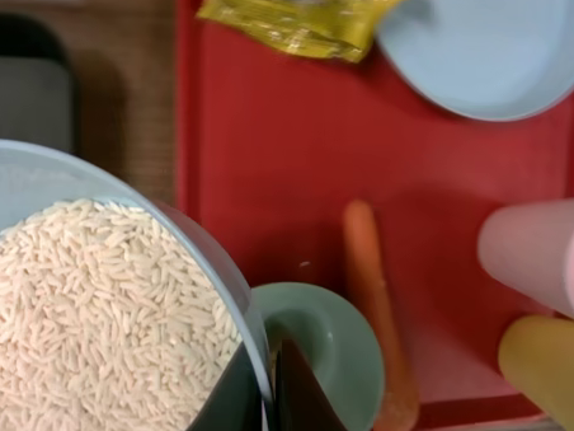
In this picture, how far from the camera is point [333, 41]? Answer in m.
0.24m.
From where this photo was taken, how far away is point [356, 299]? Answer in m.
0.27m.
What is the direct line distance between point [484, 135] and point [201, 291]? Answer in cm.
Approximately 26cm.
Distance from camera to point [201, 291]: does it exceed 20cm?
no
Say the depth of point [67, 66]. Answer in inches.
Roughly 9in from the viewpoint.
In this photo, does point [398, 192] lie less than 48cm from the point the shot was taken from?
yes
